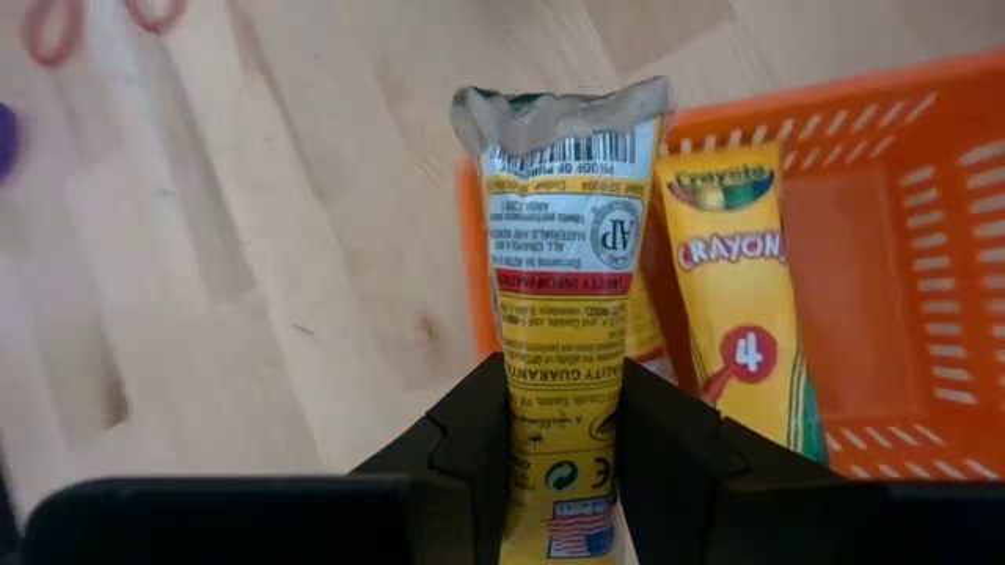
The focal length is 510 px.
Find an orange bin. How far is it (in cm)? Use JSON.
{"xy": [891, 135], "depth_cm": 15.1}
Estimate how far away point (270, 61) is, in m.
0.237
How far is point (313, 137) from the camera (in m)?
0.231
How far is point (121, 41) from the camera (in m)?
0.260
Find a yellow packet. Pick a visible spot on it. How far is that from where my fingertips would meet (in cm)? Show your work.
Where the fingertips would meet: pixel (553, 372), depth: about 10.9 cm
Yellow packet: pixel (719, 185), depth: about 13.9 cm
Ahead = object depth - fingertip depth = 13.9 - 10.9 = 3.0 cm
Right of the fingertips: about 4.8 cm
Down from the fingertips: about -4.6 cm
Distance = sqrt(ahead^2 + right^2 + down^2) = sqrt(3.0^2 + 4.8^2 + (-4.6)^2) = 7.3 cm
